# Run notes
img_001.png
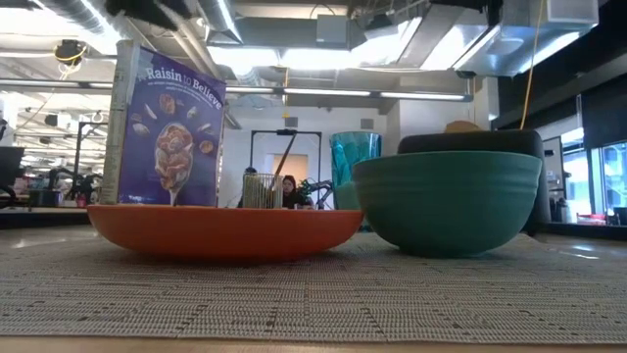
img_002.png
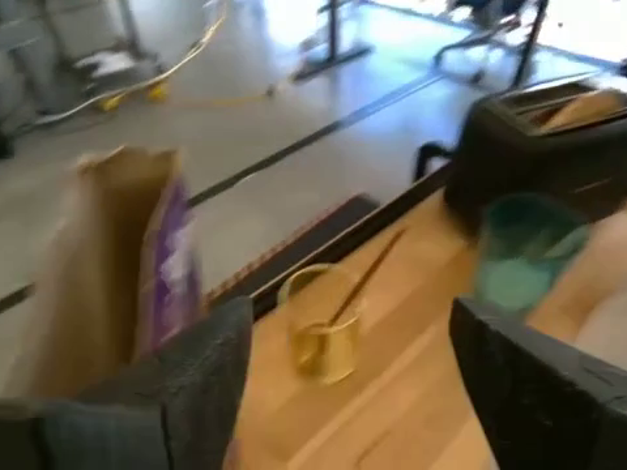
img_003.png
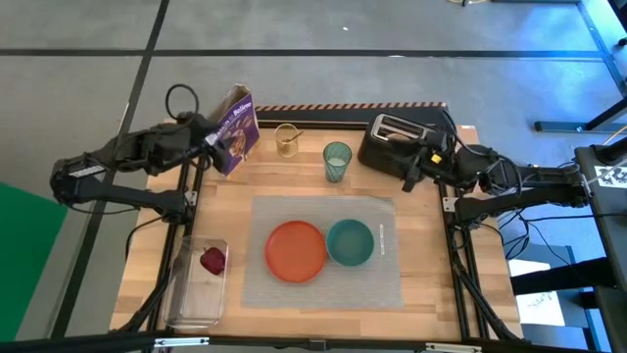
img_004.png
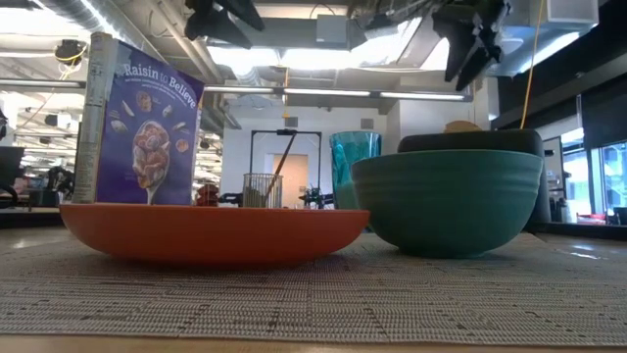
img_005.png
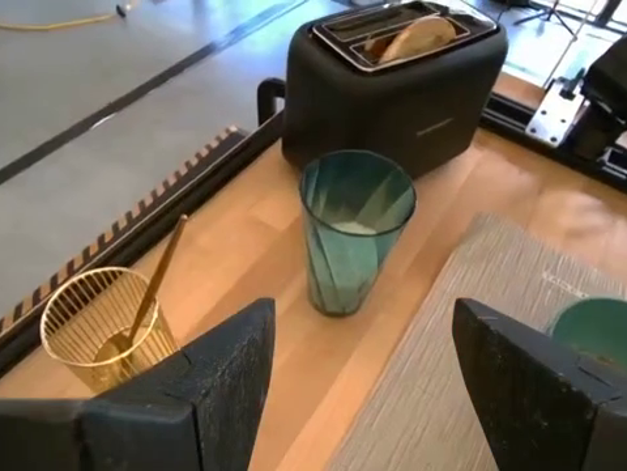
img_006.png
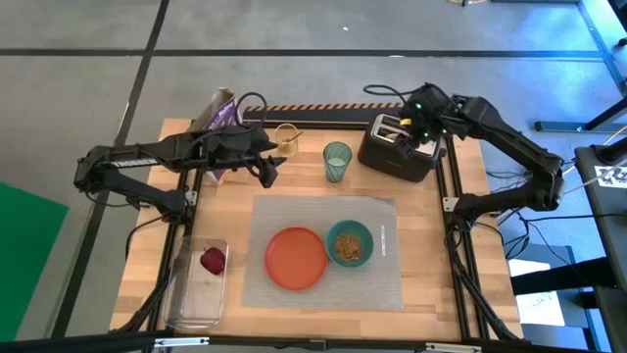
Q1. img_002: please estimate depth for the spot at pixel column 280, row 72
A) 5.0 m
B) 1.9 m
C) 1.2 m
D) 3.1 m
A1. D

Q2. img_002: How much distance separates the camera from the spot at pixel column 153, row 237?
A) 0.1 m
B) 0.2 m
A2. B

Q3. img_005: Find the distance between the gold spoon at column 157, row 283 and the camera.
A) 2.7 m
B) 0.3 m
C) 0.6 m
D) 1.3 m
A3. B

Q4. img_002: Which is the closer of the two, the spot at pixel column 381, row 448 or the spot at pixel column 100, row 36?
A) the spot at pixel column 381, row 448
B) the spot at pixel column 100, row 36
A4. A

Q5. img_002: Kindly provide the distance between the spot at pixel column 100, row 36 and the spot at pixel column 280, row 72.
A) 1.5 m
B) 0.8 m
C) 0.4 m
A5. A

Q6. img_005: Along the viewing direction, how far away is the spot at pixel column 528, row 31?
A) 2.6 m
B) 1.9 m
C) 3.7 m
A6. A

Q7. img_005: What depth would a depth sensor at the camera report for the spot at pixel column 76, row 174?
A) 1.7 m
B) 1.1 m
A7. A

